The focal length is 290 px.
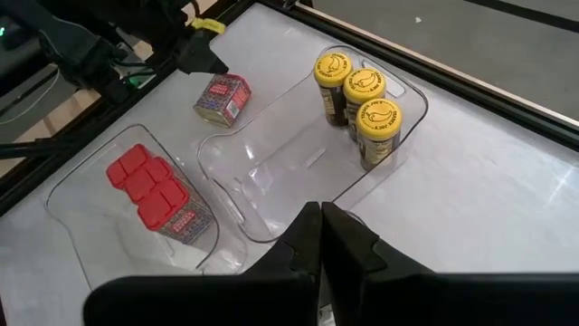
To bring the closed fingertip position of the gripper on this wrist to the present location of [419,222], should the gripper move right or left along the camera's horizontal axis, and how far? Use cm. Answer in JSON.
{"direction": "right", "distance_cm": 15.0}

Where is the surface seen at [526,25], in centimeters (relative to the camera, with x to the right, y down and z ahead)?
(118.5, -70.4, 147.5)

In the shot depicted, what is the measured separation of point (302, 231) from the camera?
0.08 m

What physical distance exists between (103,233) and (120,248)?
0.174 feet

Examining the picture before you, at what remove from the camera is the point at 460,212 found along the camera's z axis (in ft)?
1.20

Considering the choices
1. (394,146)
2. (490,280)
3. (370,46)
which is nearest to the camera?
(490,280)

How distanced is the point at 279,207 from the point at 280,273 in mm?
375

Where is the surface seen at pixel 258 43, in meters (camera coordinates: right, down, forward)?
(-0.075, -0.254, 0.617)

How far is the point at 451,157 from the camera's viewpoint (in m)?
0.40

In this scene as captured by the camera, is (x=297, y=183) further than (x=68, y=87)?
No

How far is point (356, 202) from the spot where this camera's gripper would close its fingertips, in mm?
307

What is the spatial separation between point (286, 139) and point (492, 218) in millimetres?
305

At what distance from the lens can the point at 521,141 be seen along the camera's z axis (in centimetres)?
38.4

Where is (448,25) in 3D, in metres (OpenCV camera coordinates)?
(0.855, -0.763, 1.602)

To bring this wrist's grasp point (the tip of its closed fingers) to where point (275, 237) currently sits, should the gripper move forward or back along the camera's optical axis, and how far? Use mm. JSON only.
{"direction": "forward", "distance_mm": 301}

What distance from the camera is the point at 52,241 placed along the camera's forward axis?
0.51 meters

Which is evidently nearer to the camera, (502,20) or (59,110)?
(59,110)

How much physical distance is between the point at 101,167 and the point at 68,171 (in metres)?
0.09

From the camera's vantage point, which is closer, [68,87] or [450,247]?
[450,247]

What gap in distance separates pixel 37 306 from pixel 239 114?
1.463 ft

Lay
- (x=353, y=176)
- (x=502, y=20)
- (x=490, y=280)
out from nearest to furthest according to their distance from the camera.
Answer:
(x=490, y=280), (x=353, y=176), (x=502, y=20)

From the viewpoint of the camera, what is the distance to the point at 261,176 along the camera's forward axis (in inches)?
18.23

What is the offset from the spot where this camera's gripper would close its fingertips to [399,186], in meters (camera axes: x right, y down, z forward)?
(0.134, 0.012, 0.290)

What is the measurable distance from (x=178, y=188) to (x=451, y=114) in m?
0.40

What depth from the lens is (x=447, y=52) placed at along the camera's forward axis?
1.52m

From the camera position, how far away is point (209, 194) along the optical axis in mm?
471

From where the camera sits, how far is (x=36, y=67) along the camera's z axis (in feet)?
2.61
